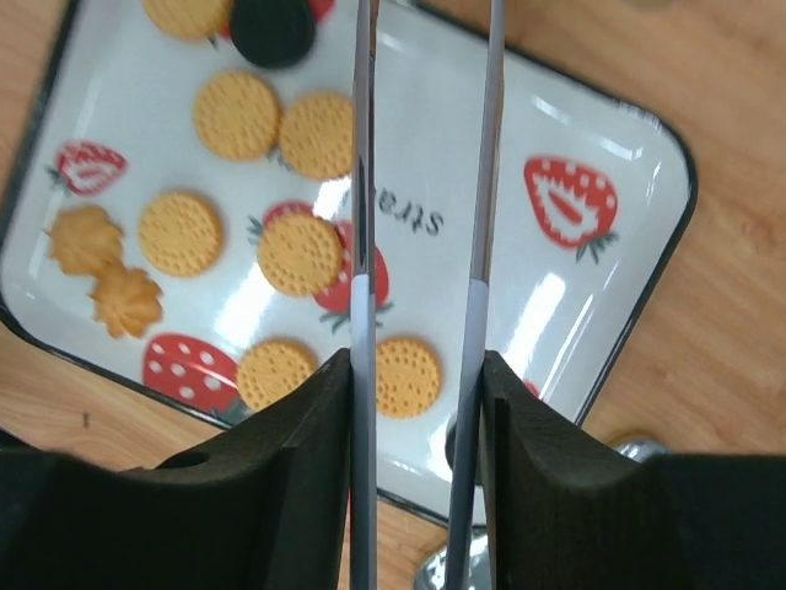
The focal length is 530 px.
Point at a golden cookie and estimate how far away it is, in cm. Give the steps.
Position in the image: (237, 103)
Opposite edges: (236, 70), (236, 159)
Apparent size = 159 - 70 = 89 px
Real size: about 4.7 cm
Distance from the camera = focal length * real size / apparent size = 530 * 4.7 / 89 = 28.0 cm
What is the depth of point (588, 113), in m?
0.289
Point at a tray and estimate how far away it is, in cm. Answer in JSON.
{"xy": [592, 153], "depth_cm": 29.6}
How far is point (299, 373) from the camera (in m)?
0.310
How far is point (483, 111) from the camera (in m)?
0.294
